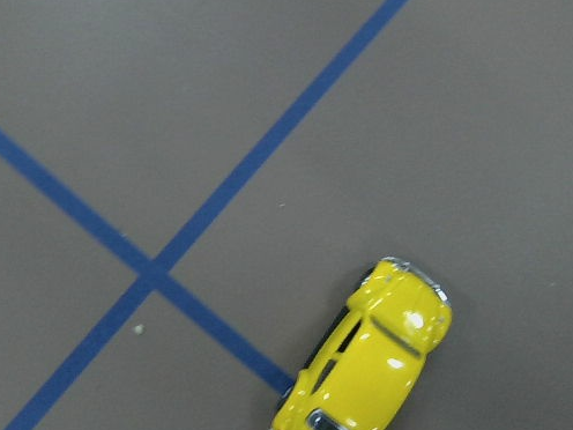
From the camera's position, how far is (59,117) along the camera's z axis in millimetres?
286

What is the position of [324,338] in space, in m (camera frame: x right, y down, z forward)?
(0.019, 0.063, 0.273)

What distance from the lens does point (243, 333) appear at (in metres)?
0.28

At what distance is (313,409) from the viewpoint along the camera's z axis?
0.797 feet

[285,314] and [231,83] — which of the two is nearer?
[285,314]

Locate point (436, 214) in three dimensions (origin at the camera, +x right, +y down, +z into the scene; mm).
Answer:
(85, 0, 310)

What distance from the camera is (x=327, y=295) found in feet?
0.95

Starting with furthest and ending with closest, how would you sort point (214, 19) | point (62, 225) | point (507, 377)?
point (214, 19) > point (507, 377) > point (62, 225)

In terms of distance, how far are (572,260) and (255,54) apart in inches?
8.66

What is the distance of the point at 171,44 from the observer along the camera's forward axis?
0.31 meters

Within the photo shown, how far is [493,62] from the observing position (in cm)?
34.0

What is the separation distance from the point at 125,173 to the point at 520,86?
244 mm

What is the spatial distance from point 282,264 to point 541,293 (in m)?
0.15

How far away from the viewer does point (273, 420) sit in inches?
10.52

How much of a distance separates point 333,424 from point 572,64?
0.27 meters

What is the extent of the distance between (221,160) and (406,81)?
122mm

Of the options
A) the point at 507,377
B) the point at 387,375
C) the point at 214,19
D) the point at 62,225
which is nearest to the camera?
the point at 387,375

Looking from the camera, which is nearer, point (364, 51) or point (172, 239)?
point (172, 239)

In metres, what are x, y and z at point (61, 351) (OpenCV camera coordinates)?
(-0.111, 0.068, 0.259)

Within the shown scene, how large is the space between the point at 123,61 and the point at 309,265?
0.15 m

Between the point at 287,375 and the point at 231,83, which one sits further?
the point at 231,83

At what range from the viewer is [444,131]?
12.73 inches

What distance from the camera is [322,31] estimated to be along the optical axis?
325 millimetres
